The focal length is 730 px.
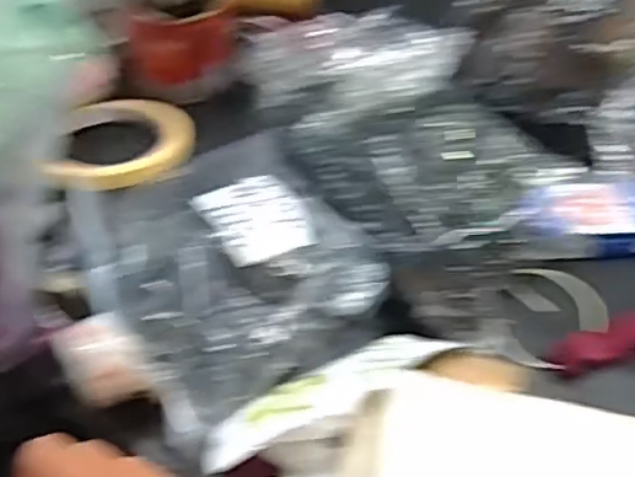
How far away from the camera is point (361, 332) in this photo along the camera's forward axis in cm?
41.2

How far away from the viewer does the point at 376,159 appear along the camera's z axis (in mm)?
400

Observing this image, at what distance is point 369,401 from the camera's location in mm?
339

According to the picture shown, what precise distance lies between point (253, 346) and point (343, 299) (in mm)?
54

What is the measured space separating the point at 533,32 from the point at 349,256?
197 mm

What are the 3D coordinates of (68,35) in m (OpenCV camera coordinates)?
(-0.151, -0.121, 0.442)

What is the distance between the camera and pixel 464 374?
0.393 metres

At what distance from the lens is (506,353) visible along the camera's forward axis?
409mm

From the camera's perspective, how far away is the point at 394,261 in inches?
15.37

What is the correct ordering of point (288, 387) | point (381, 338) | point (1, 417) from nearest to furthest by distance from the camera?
point (1, 417) < point (288, 387) < point (381, 338)

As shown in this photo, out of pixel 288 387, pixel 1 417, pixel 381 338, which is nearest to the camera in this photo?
pixel 1 417

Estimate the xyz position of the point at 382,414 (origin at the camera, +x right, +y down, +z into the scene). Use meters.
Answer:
(0.029, 0.082, 0.336)

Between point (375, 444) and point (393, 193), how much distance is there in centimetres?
13.4

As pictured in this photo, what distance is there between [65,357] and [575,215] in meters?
0.301

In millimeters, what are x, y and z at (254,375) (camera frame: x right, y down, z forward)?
(-33, 71, 367)

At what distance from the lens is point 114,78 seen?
18.81 inches

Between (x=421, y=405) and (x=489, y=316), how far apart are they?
0.334 ft

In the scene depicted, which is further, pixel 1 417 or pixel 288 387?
pixel 288 387

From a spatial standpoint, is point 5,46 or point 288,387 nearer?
point 288,387

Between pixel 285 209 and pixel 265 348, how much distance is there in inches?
2.91

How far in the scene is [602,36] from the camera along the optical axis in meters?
0.462

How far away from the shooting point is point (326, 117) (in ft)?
1.473
